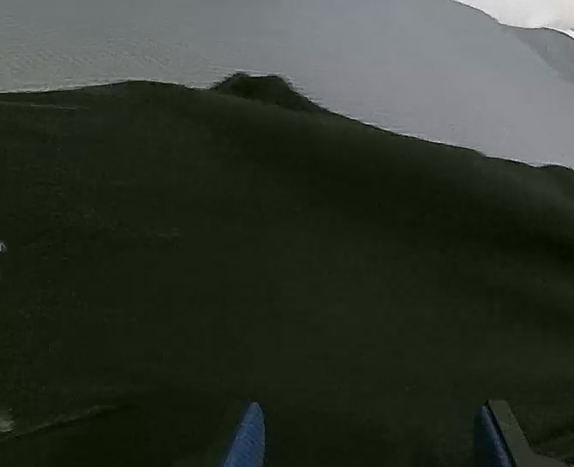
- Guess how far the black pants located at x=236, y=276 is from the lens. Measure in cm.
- around 19.3 centimeters
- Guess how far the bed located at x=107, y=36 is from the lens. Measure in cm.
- around 31.0 centimeters
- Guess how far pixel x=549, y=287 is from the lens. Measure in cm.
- around 25.5 centimeters
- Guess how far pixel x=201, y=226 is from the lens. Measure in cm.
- around 20.2 centimeters
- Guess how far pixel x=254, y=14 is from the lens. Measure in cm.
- around 40.0 centimeters
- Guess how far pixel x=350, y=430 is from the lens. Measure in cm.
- around 16.3 centimeters
